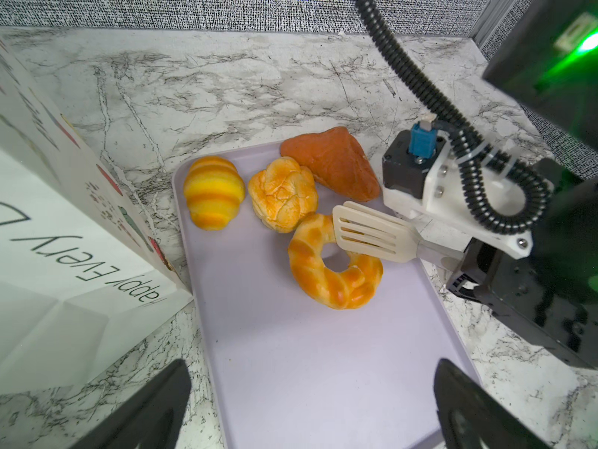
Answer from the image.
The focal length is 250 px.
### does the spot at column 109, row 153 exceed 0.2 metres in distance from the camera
yep

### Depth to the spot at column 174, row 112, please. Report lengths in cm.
approx. 37.7 centimetres

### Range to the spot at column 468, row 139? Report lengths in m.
approx. 0.126 metres

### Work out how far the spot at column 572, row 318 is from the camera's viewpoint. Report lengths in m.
approx. 0.125 metres

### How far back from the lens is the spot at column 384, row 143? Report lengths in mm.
approx. 411 millimetres

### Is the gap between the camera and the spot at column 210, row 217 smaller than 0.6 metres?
yep

